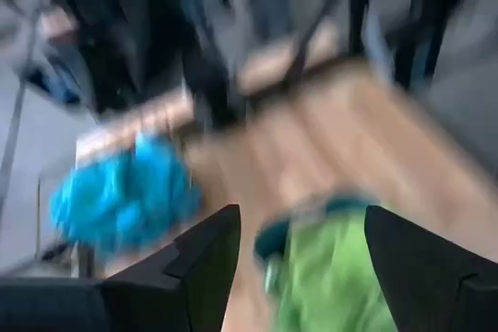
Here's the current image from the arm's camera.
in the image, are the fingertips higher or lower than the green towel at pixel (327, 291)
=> higher
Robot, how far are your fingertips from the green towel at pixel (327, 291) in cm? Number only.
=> 31.4
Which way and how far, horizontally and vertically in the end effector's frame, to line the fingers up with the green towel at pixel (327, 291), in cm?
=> 5.2 to the right; 22.6 down
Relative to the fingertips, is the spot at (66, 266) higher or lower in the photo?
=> lower
